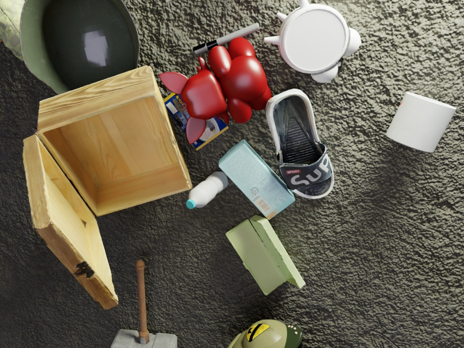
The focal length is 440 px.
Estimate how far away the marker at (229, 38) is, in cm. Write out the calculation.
Opposite edges: (193, 52), (259, 25)
Real size parallel to the image plane ≈ 14.6 cm
Size in pixels = sqrt((259 - 193)^2 + (52 - 25)^2) = 71 px
Depth = focal length * real size / size in pixels = 440 * 14.6 / 71 = 90.5 cm
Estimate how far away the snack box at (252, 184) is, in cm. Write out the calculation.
Opposite edges: (228, 149), (283, 209)
Real size parallel to the image plane ≈ 17.9 cm
Size in pixels = sqrt((283 - 228)^2 + (209 - 149)^2) = 81 px
Depth = focal length * real size / size in pixels = 440 * 17.9 / 81 = 97.2 cm
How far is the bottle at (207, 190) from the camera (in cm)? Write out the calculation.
Opposite edges: (186, 206), (226, 175)
Real size parallel to the image plane ≈ 10.9 cm
Size in pixels = sqrt((226 - 186)^2 + (206 - 175)^2) = 51 px
Depth = focal length * real size / size in pixels = 440 * 10.9 / 51 = 94.0 cm
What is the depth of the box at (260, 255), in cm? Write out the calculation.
Opposite edges: (255, 215), (299, 288)
Real size parallel to the image plane ≈ 19.4 cm
Size in pixels = sqrt((299 - 255)^2 + (288 - 215)^2) = 85 px
Depth = focal length * real size / size in pixels = 440 * 19.4 / 85 = 100.4 cm
